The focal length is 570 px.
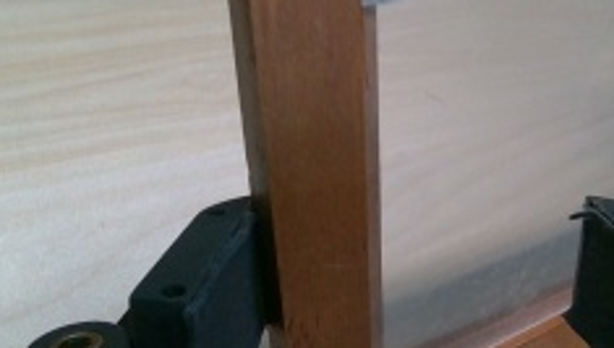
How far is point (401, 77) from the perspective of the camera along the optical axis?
0.09 metres

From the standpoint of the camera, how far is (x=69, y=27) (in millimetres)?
219

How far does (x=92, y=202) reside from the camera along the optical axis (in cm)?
18.5

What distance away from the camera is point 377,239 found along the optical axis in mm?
95

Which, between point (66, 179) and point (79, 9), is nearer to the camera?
point (66, 179)

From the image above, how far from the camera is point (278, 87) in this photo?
76 millimetres

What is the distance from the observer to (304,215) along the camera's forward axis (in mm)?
83

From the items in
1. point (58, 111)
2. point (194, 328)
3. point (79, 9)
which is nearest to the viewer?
point (194, 328)

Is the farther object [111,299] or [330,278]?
[111,299]

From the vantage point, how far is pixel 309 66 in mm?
77

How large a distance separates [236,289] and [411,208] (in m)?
0.04

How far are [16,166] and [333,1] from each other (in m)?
0.14

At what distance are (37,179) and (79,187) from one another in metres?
0.01

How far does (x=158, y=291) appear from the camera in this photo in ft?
0.22

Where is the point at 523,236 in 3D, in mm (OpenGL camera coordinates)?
(49, -14, -122)

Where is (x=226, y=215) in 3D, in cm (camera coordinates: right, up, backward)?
(-1.2, -0.6, -8.6)

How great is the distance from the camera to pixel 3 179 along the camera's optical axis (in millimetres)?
181

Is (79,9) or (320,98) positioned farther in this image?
(79,9)

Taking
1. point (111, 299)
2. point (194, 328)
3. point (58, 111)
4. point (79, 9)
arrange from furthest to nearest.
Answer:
point (79, 9) → point (58, 111) → point (111, 299) → point (194, 328)

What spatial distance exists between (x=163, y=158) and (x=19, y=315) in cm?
6.5

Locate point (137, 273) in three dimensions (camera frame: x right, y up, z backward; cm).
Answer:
(-5.0, -3.0, -17.6)

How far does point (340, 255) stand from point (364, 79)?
0.03 m
